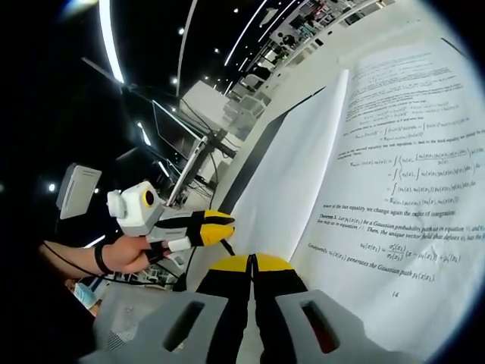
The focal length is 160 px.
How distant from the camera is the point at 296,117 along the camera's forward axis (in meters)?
0.269

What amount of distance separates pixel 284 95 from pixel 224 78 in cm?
476.2

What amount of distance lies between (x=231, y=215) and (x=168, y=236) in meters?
0.109

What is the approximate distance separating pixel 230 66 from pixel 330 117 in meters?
5.293

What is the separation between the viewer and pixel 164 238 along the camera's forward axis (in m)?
0.194

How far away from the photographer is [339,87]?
16.5cm

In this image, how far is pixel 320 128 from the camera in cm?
16.6

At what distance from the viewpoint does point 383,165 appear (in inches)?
2.77

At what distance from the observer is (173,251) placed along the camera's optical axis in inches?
7.58

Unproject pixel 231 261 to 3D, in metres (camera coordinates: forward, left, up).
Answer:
(0.097, 0.011, -0.050)

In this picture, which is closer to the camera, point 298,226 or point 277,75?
point 298,226

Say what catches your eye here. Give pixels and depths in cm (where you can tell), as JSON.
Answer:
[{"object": "blank page", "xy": [296, 175], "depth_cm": 16.2}, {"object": "printed page", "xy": [409, 175]}]

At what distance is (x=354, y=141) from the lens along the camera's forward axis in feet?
0.339

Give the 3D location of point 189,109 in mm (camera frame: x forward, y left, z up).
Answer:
(3973, 1666, 2154)

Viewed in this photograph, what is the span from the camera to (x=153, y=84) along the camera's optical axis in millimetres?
2693

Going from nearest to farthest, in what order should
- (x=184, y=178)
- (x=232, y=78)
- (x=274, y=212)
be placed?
(x=274, y=212), (x=184, y=178), (x=232, y=78)

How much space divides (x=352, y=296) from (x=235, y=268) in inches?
2.71

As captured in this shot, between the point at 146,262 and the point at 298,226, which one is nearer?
the point at 298,226
